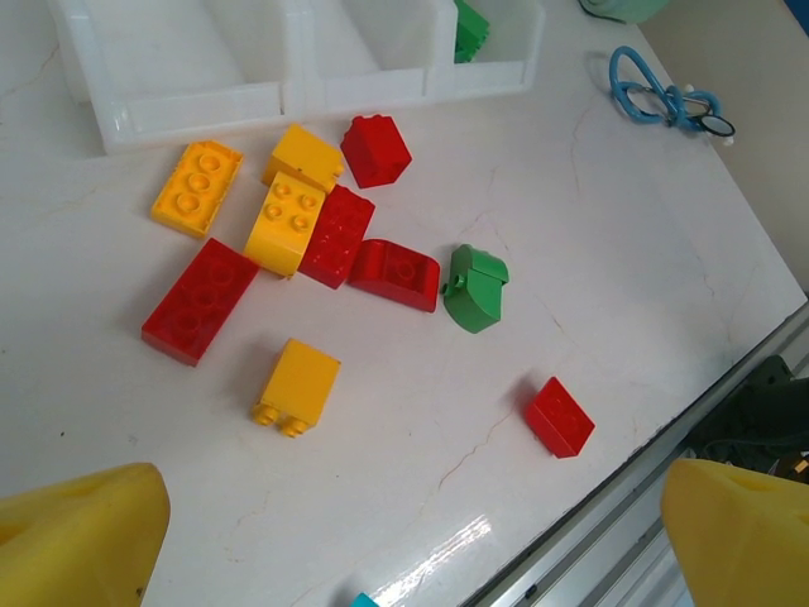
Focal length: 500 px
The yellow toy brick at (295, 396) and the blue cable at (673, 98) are 60.4 centimetres apart.
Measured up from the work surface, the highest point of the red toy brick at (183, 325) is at 2.5 centimetres.
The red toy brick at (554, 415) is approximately 4.7 centimetres in width.
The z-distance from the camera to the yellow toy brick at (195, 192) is 29.2 centimetres.
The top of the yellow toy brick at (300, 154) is 3.1 centimetres above the work surface.
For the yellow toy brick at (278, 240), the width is 3.0 centimetres.
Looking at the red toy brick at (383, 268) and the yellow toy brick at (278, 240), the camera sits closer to the yellow toy brick.
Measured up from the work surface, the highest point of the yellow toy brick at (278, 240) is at 4.1 centimetres.
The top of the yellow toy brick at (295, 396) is 3.2 centimetres above the work surface.
